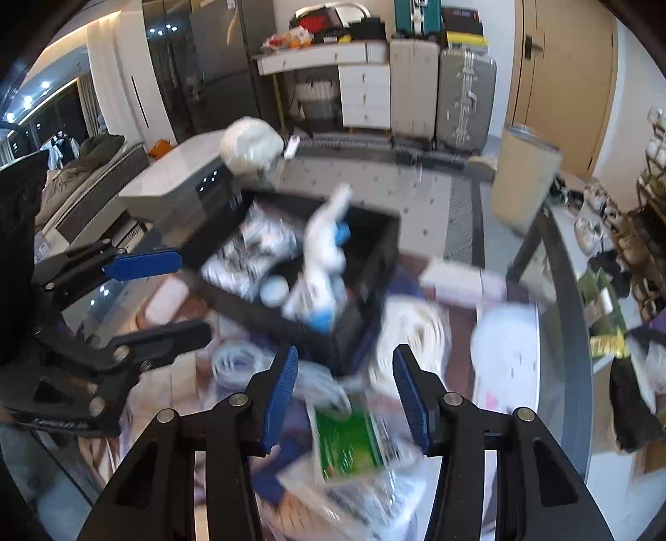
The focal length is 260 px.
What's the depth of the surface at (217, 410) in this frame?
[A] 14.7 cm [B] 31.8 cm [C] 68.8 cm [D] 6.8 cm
[D] 6.8 cm
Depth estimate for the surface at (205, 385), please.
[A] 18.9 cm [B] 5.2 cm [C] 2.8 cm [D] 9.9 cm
[A] 18.9 cm
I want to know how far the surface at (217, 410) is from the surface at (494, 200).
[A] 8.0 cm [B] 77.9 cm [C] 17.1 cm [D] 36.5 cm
[D] 36.5 cm
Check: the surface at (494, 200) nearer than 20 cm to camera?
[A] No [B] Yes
[A] No
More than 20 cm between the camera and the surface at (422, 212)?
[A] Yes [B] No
[A] Yes
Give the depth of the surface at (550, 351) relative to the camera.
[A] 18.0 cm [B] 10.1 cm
[A] 18.0 cm
